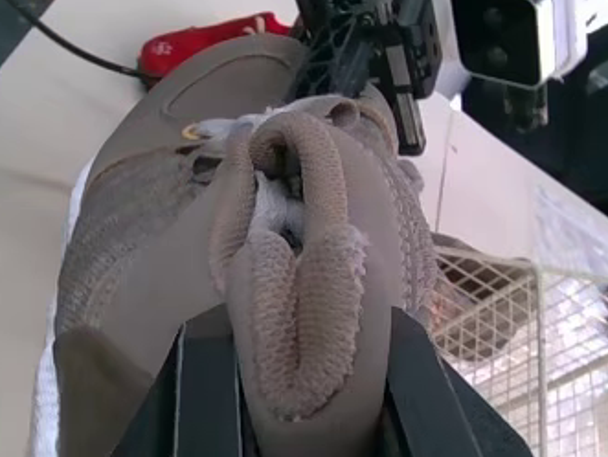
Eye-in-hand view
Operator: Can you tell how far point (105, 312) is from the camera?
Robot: ~4.6 inches
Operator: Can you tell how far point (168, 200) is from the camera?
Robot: ~5.7 inches
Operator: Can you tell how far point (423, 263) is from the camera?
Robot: ~4.8 inches
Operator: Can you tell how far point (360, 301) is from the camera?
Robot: ~2.9 inches
